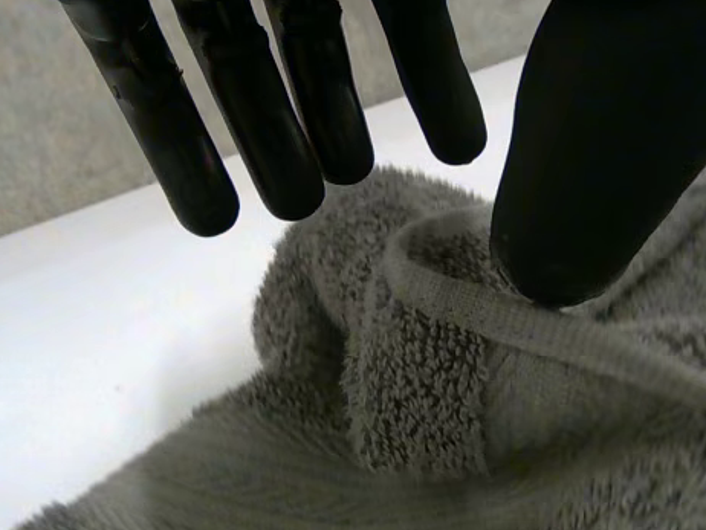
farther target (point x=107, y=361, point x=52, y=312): point x=52, y=312
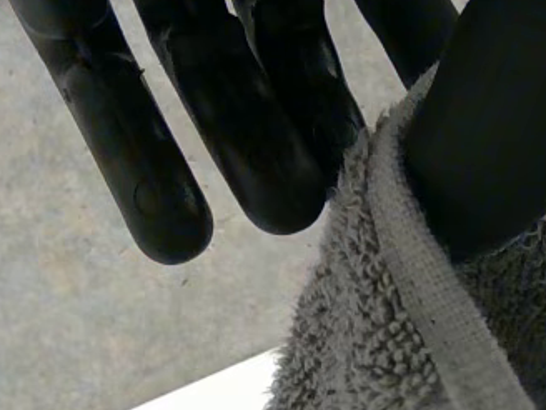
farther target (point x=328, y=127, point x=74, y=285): point x=74, y=285
